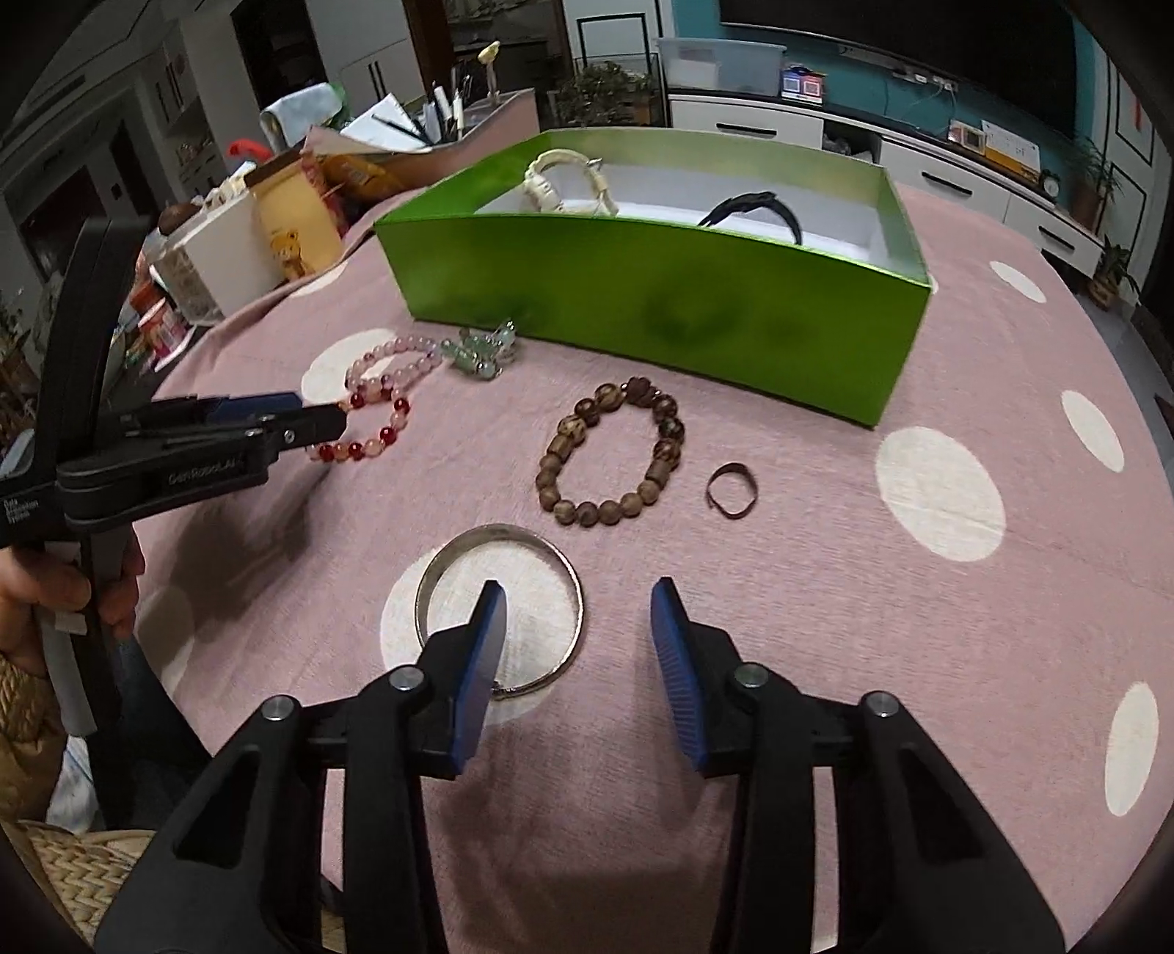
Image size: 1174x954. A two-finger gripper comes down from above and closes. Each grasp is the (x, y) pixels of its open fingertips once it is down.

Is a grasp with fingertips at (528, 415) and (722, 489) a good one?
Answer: Yes

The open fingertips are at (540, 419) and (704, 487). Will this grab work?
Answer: Yes

